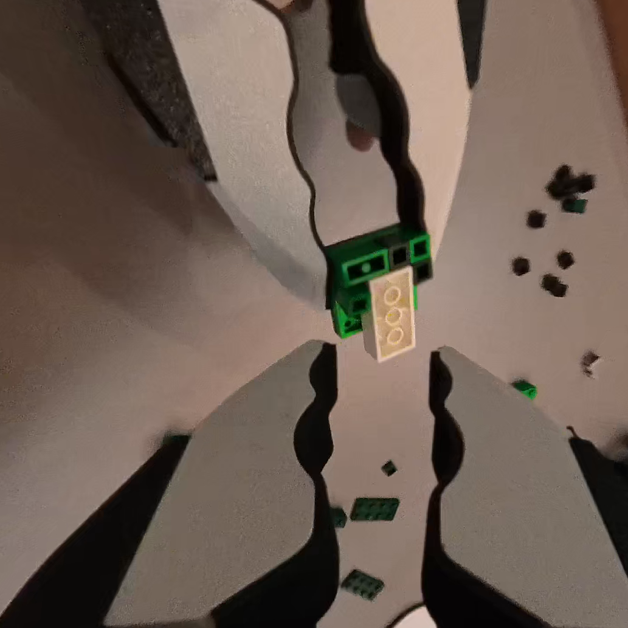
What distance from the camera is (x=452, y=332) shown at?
290 mm

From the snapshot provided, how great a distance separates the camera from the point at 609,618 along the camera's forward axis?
2.09 inches

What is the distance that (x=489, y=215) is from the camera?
27.5cm

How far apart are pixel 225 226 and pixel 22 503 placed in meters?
0.165

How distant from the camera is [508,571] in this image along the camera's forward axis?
0.061 metres

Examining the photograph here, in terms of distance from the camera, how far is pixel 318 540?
0.228 feet

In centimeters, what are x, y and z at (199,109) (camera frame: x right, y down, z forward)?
(-2.5, -4.7, 12.9)

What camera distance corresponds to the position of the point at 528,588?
0.058m

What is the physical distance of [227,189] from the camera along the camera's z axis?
13.8cm

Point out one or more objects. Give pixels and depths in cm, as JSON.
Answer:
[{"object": "white three-stud brick", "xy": [392, 318], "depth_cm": 16.6}, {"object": "assembly", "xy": [360, 268], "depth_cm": 15.4}]

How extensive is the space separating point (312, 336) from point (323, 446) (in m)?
0.165

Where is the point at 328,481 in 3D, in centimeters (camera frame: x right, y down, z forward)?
(1.0, 10.5, 29.5)

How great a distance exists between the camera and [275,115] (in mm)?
135
